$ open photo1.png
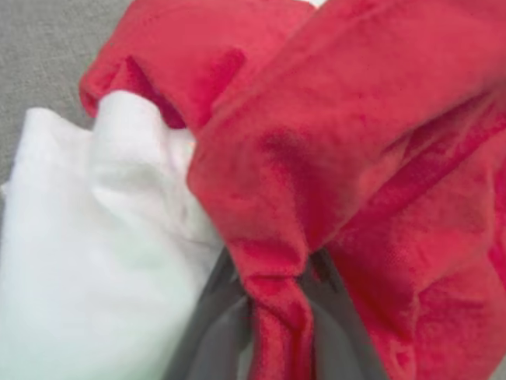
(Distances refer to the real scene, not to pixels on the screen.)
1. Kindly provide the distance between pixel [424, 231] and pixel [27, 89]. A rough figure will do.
About 14 cm, straight-line.
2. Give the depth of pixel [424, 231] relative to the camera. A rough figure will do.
Somewhere near 10 cm.
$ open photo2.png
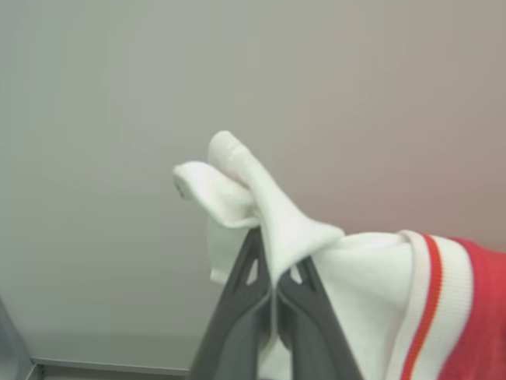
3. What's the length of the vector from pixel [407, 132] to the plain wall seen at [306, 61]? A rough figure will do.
Just about 10 cm.
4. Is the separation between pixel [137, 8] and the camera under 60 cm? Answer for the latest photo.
yes
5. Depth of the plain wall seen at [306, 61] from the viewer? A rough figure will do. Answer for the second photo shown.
About 27 cm from the camera.
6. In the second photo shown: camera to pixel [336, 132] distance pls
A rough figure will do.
Looks like 30 cm.
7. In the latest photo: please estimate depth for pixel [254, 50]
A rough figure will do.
27 cm from the camera.
